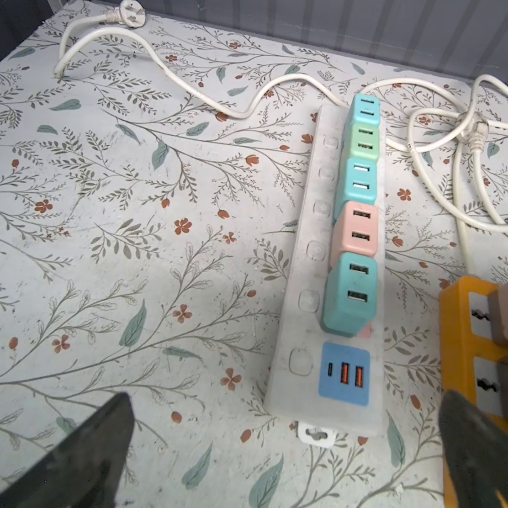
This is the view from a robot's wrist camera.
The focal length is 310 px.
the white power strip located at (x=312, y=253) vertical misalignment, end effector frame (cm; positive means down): 4.1
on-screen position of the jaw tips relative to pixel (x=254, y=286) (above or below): below
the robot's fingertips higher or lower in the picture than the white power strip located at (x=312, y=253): lower
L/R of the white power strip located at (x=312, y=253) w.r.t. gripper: right
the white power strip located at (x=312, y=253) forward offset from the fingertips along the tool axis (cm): 15.7
